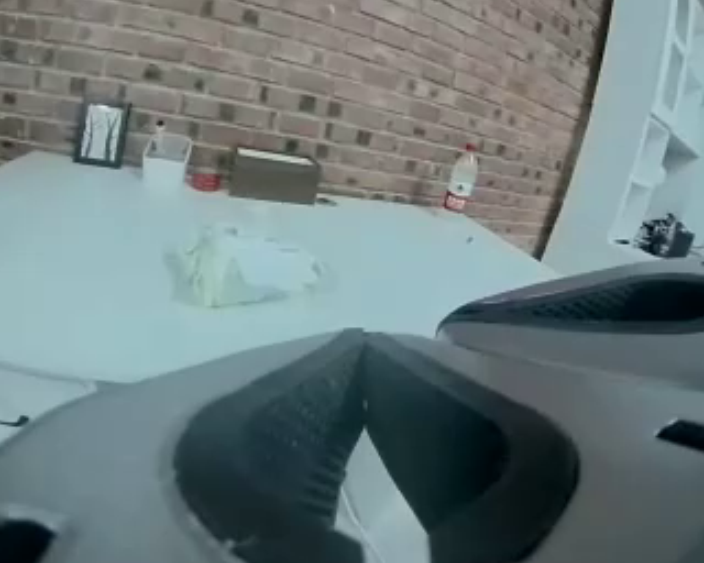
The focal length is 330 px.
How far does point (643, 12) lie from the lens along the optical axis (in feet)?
2.284

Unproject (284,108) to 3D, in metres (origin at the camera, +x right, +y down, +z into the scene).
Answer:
(-0.169, -0.410, 0.719)

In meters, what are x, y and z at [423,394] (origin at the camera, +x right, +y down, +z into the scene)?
(0.017, 0.029, 0.084)

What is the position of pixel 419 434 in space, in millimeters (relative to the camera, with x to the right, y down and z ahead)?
(17, 41, 90)

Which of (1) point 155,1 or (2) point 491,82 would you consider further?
(2) point 491,82

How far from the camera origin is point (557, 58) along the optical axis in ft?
2.939

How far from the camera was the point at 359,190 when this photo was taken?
2.999ft

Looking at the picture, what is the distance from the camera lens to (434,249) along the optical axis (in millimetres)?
701

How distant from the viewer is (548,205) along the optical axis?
1.267 metres

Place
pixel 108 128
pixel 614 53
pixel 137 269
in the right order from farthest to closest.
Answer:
pixel 614 53, pixel 108 128, pixel 137 269

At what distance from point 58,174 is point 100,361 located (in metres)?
0.509

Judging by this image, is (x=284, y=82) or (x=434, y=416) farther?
(x=284, y=82)

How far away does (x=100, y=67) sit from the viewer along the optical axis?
1.721 feet

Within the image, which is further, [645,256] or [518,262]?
[645,256]

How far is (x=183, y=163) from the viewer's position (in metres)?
0.614

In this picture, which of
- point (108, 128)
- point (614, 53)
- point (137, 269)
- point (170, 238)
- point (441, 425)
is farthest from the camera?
point (614, 53)

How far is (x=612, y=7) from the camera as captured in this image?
30.98 inches

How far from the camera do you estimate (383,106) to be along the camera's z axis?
796 millimetres

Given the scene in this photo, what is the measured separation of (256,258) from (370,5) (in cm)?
71.3

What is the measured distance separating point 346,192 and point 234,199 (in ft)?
1.110

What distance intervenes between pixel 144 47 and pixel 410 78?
682mm

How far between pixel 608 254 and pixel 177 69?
4.885 ft

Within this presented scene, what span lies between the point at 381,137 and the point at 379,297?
0.546 m
